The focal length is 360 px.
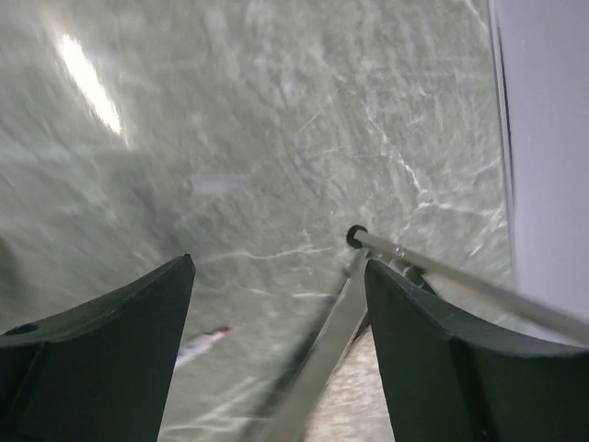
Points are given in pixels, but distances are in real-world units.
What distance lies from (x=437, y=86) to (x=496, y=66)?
0.111 metres

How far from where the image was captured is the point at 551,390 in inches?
1.84

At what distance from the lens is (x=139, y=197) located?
0.802ft

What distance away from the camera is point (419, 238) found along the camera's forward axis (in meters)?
0.419

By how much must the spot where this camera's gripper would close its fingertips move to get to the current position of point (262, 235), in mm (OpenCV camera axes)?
(-20, -8, 154)

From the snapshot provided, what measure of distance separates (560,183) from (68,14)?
569 millimetres

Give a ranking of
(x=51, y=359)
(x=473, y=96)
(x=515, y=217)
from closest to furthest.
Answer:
(x=51, y=359), (x=473, y=96), (x=515, y=217)

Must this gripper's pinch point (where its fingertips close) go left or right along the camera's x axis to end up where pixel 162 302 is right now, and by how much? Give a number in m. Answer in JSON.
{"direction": "left", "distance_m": 0.036}

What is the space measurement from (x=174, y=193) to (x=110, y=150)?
1.94 inches

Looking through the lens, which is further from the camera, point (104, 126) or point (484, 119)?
point (484, 119)

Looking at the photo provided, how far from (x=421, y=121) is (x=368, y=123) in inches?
3.00

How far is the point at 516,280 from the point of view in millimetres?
582

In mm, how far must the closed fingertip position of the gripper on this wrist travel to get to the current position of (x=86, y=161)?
154

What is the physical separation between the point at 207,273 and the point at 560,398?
0.855ft

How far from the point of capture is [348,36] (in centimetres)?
30.3

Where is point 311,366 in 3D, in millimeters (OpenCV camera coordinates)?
(16, 126, 318)

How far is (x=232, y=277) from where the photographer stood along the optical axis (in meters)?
0.298

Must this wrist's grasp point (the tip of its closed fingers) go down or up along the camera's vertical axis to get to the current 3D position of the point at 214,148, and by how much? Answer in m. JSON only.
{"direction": "up", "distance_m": 0.072}

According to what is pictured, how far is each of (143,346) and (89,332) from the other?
1.13 inches

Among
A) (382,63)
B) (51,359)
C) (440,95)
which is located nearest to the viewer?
(51,359)

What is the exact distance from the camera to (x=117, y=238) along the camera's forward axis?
0.243 metres

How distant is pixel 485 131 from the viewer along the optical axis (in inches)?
17.35

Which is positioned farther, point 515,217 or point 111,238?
point 515,217

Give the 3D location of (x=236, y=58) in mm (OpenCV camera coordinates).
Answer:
(-40, -118, 257)

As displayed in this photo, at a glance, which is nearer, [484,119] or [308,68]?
[308,68]

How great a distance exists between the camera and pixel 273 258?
0.315m

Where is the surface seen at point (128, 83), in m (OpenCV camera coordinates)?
(-0.104, -0.088, 0.225)
